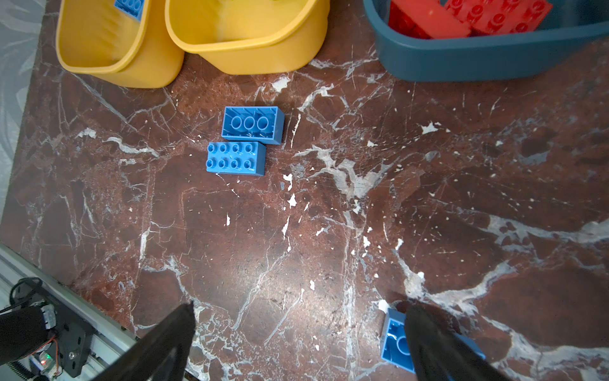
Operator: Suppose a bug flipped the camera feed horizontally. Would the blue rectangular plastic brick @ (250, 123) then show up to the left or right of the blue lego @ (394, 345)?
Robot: right
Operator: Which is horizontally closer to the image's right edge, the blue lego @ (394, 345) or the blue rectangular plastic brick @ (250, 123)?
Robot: the blue lego
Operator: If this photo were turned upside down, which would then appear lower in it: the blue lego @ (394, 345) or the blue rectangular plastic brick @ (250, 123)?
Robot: the blue rectangular plastic brick
